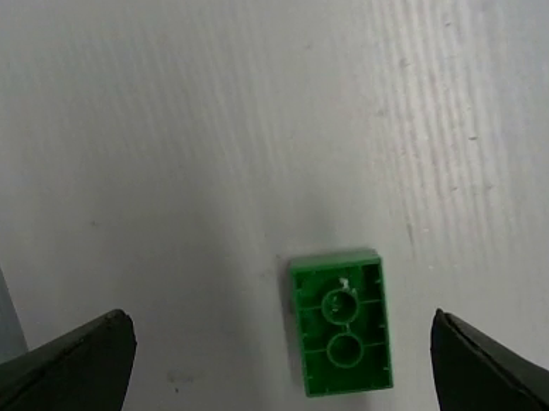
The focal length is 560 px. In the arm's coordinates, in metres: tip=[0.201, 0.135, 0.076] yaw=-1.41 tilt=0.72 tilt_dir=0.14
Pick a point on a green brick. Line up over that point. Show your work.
Green brick: at (337, 288)
Spot straight below the gripper: (285, 278)
Gap right in the picture ≈ 0.018 m
Gap up in the picture ≈ 0.001 m
Picture right, in the arm's axes = (cos(yaw), sin(yaw)) = (cos(-1.41), sin(-1.41)) = (0.160, -0.987)
Picture up, in the arm's axes = (-sin(yaw), cos(yaw)) = (0.987, 0.160)
Move = gap right × picture right + gap up × picture up = 0.018 × (0.160, -0.987) + 0.001 × (0.987, 0.160) = (0.004, -0.018) m
New position = tip + move = (0.201, 0.135) + (0.004, -0.018) = (0.205, 0.117) m
Distance to move = √(0.004² + (-0.018)²) = 0.018 m
Already lined up (within 0.02 m)? 0.018 < 0.02, so yes
